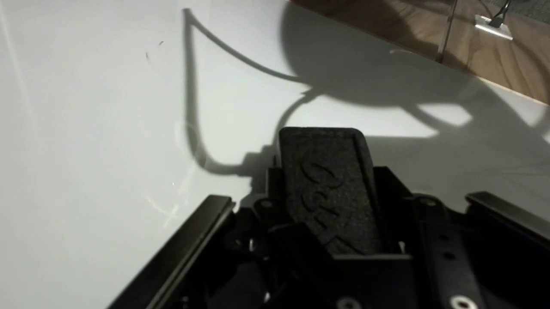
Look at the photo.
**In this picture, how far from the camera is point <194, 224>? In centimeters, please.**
10.7

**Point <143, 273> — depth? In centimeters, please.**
8.6

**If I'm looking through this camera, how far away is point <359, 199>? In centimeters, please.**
15.0

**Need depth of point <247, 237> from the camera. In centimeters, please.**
11.6

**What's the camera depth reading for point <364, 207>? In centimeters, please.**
14.7

